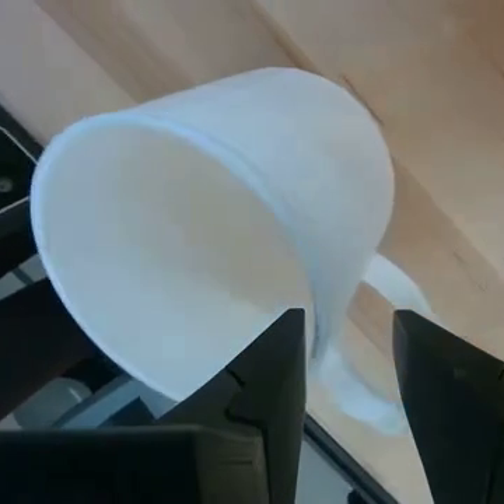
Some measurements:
the white handled mug side-to-side offset relative to the gripper: 47 mm left.
the white handled mug depth along approach from the fingertips: 57 mm.
pre-approach gripper alignment for the handle: 2 mm right and 30 mm down.
the handle offset from fingertips along pointing direction: 10 mm.
